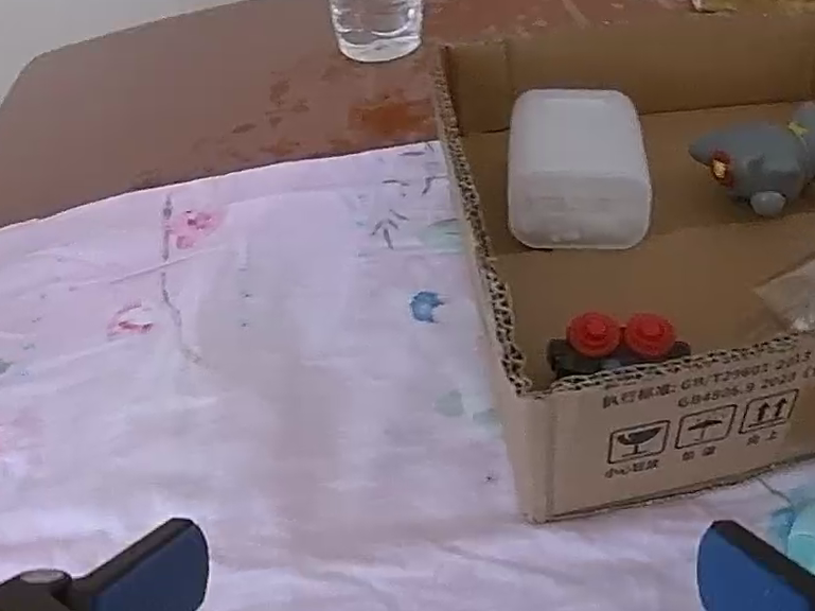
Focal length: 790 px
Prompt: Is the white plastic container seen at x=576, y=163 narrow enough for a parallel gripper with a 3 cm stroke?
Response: No

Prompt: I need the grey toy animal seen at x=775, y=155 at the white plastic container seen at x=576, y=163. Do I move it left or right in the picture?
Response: Left

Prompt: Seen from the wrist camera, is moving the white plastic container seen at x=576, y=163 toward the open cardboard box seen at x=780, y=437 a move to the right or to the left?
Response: Right

